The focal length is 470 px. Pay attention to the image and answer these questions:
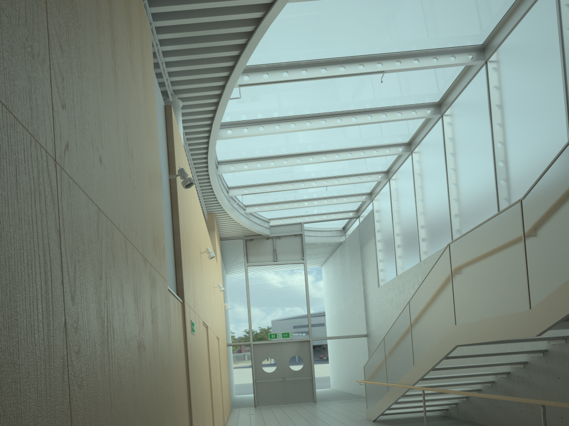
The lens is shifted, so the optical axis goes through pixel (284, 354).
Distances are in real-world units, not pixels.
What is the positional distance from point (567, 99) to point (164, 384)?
5996mm

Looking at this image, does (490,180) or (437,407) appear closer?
(490,180)

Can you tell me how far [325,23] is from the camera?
6.41 m

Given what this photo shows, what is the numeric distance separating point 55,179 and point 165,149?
3.56 metres

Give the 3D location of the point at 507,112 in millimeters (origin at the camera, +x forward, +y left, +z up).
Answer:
(7064, -3338, 3615)

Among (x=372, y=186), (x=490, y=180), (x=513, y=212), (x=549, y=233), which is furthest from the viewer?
(x=372, y=186)

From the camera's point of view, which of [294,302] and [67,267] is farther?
[294,302]

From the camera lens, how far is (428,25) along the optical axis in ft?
22.2

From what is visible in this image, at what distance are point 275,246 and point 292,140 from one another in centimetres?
596

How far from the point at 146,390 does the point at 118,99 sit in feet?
5.26

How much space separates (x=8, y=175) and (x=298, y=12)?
6365 millimetres

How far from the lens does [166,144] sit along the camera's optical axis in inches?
191

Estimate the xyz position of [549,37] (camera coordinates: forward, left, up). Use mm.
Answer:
(6038, -3394, 4050)

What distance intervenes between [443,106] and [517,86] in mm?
2537

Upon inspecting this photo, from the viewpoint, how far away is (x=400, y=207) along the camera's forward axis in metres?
11.9

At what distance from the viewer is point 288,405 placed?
15.3m

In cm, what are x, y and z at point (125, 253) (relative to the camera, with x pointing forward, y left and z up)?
(248, 83, 53)

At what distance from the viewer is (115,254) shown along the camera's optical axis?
2268mm

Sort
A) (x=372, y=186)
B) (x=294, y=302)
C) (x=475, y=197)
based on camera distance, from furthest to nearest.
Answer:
(x=294, y=302), (x=372, y=186), (x=475, y=197)

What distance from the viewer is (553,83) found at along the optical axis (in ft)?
19.8

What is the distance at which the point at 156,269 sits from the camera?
3354 mm

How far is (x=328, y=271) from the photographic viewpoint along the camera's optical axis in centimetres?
1591

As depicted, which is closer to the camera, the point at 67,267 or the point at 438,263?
the point at 67,267
